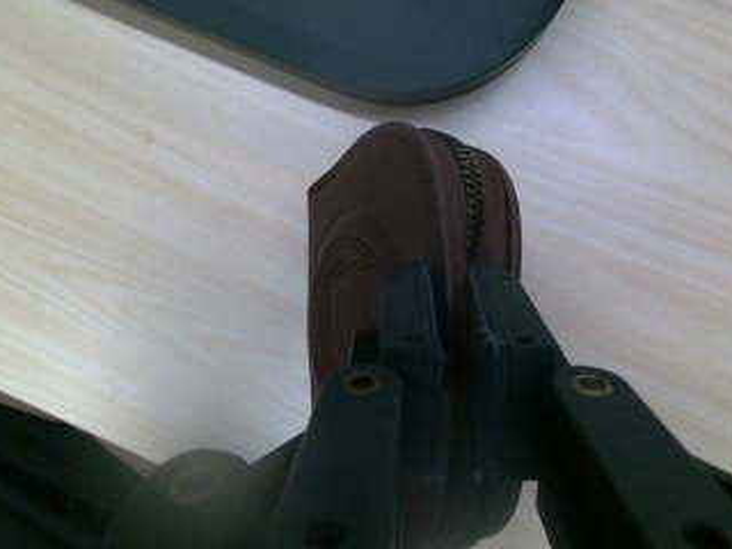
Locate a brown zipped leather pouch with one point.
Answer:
(376, 216)

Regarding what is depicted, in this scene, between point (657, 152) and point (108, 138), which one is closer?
point (657, 152)

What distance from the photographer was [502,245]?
5.05 inches

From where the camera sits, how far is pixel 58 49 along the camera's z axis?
0.237m

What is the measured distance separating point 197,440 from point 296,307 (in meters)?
0.087

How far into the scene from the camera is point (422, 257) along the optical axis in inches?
4.74

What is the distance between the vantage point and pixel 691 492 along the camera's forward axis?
49 millimetres

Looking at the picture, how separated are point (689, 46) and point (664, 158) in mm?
47

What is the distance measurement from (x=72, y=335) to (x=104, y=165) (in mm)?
86

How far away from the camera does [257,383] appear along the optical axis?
24.9 centimetres

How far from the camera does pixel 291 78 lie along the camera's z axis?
22.5 cm

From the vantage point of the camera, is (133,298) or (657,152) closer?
(657,152)

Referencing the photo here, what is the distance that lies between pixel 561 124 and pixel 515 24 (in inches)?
1.84

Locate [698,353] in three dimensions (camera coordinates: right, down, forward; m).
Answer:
(0.154, 0.037, 0.219)

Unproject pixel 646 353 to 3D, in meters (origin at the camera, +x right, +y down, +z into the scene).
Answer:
(0.131, 0.037, 0.222)

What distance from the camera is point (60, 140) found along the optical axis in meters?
0.244

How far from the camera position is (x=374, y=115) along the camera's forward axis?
22.3 centimetres

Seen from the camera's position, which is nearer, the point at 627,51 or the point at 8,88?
the point at 627,51
